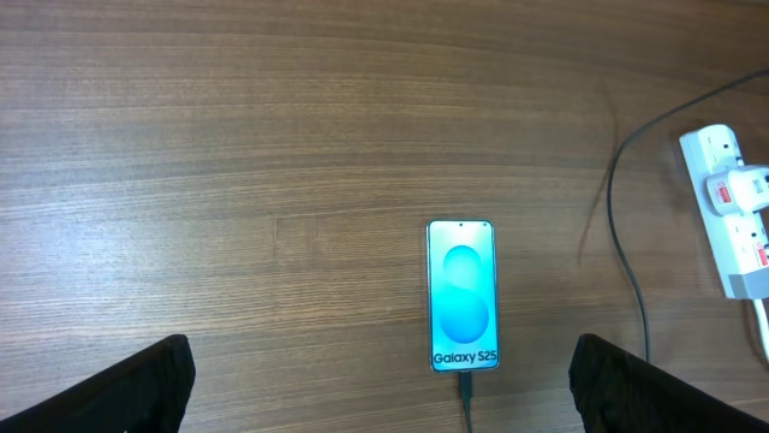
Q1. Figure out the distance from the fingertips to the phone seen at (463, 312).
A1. About 30.3 cm.

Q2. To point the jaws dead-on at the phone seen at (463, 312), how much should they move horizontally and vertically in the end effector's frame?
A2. Right: 7.6 cm, down: 17.9 cm.

